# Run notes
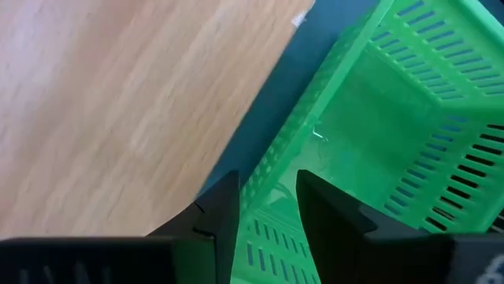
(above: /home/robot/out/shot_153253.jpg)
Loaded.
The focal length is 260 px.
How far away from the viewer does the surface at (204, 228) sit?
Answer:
61mm
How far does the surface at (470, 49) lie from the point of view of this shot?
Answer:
123mm
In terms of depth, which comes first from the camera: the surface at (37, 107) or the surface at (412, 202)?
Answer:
the surface at (37, 107)
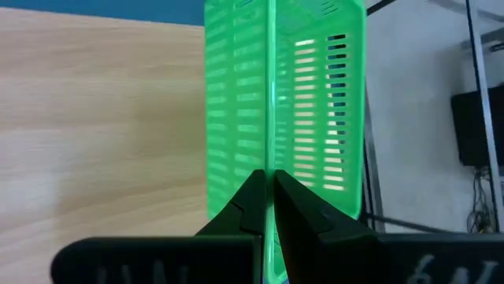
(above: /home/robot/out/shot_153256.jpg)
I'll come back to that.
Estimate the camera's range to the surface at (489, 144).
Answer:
1867mm
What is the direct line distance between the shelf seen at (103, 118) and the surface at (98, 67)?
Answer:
39mm
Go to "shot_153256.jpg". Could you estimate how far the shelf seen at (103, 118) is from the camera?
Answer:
189mm
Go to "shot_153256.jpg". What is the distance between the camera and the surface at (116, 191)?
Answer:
188mm
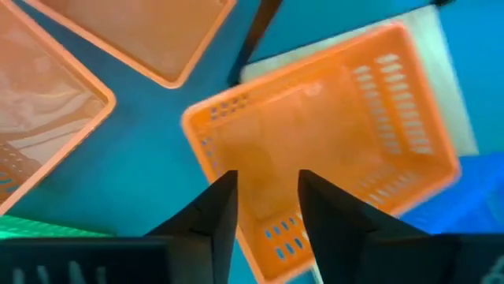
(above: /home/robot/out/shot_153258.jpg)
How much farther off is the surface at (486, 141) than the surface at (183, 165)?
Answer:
87mm
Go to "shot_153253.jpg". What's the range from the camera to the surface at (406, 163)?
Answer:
170mm
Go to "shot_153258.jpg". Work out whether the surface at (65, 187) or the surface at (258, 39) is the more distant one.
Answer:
the surface at (258, 39)
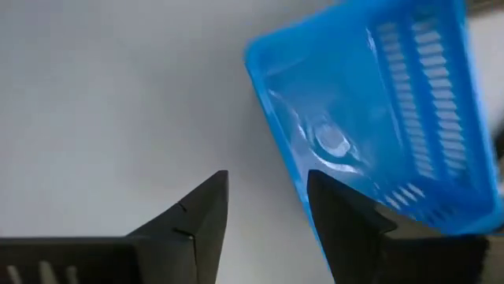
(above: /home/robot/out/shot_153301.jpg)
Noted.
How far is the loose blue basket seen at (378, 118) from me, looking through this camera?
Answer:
191mm
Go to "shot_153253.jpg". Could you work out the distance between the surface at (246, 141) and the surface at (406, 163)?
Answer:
109mm
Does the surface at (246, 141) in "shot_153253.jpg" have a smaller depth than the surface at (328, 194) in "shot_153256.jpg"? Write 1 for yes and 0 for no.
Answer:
1
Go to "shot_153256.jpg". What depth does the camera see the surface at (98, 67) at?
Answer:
190mm
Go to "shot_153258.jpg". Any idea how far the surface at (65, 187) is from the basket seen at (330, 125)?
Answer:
238mm
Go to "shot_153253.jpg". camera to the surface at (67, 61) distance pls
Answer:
99mm
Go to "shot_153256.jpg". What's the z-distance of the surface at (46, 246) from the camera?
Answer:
167mm
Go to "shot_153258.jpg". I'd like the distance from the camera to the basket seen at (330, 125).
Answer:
245mm
